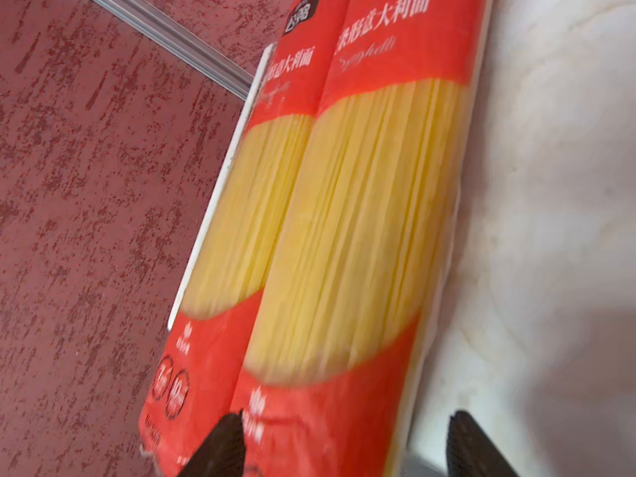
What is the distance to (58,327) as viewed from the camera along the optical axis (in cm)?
58.8

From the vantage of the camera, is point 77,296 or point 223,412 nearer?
point 223,412

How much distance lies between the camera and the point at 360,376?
122 mm

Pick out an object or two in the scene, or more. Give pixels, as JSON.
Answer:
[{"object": "white two-tier rack", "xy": [223, 178]}]

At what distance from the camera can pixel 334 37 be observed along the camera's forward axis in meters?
0.208

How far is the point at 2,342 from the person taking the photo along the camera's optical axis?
21.74 inches

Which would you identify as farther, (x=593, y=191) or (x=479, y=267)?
(x=479, y=267)

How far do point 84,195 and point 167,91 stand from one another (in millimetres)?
203

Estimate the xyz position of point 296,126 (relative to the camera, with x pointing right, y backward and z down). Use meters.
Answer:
(-0.011, -0.203, -0.056)

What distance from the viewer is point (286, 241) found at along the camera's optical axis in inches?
6.34

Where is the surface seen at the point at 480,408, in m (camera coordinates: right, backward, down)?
(0.049, -0.113, 0.047)

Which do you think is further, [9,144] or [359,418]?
[9,144]

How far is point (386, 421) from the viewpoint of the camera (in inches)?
4.72

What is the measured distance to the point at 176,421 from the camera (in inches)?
7.66

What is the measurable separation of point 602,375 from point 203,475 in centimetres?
9.5

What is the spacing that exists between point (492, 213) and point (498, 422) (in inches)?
2.40

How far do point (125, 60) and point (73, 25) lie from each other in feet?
0.247

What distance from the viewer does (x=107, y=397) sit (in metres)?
0.630
